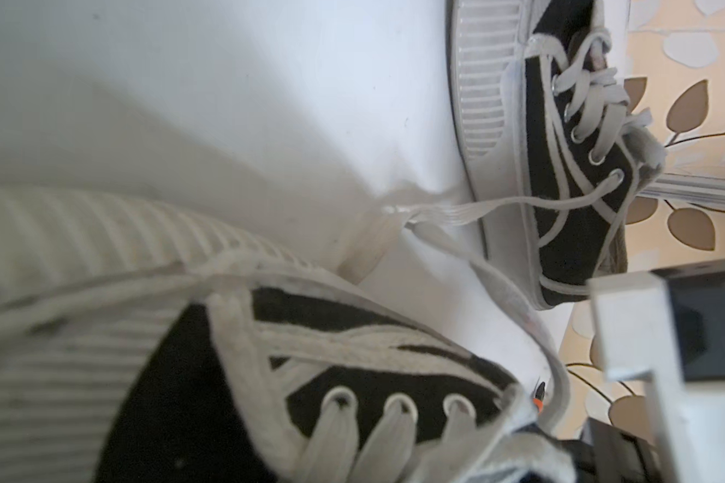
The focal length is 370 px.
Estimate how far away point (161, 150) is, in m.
0.080
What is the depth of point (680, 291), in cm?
12.6
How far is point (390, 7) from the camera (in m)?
0.125
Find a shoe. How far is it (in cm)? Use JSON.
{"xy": [550, 130], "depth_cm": 17.0}
